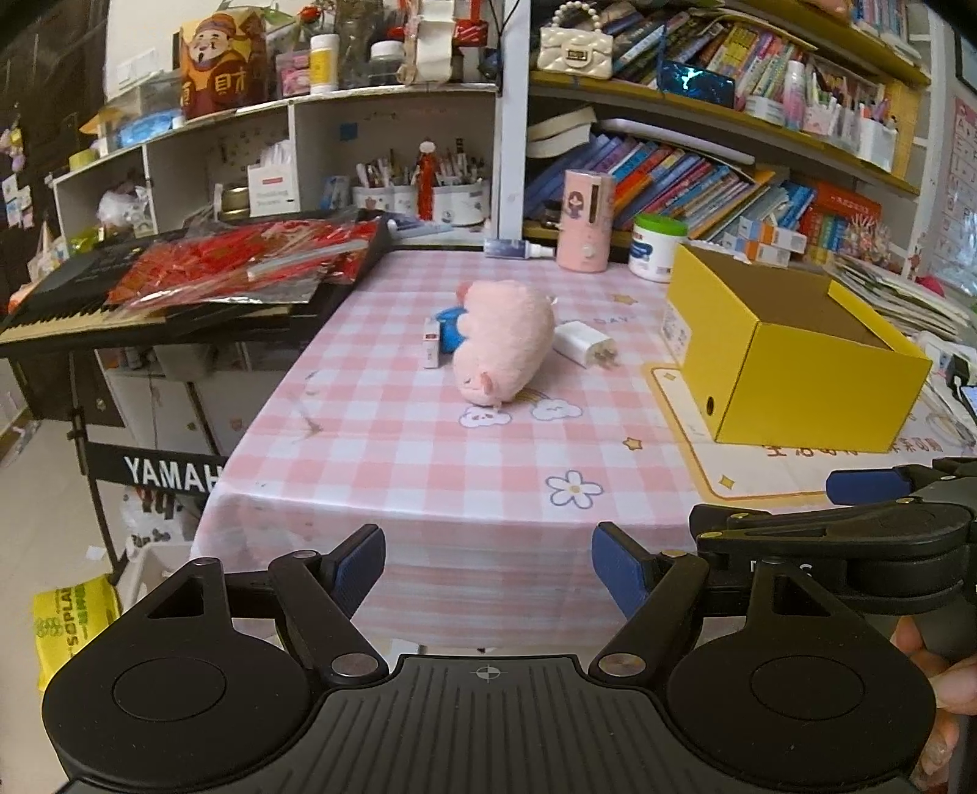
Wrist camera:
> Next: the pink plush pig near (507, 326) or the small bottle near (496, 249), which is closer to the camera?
Looks like the pink plush pig.
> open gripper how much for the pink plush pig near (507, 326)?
Looks like 7.3 cm.
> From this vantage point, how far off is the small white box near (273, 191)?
The camera is 79.4 cm from the small white box near (273, 191).
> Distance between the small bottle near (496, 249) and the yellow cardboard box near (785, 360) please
Looks like 54.4 cm.
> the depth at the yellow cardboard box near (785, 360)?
The camera is 31.7 cm from the yellow cardboard box near (785, 360).
